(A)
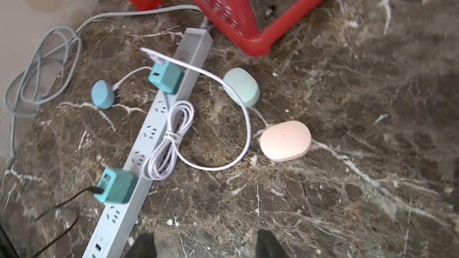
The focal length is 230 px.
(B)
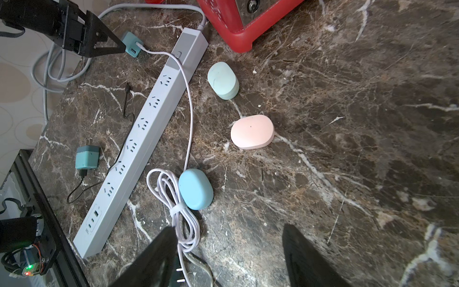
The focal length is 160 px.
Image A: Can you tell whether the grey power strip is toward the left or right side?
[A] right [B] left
[B] left
